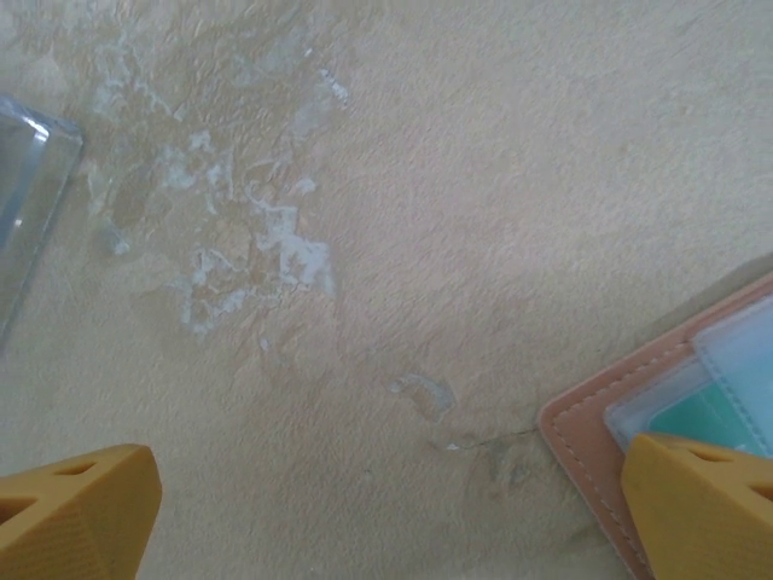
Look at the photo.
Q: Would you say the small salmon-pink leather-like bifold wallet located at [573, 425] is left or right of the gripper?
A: right
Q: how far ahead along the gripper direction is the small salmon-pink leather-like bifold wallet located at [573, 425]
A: 0.8 centimetres
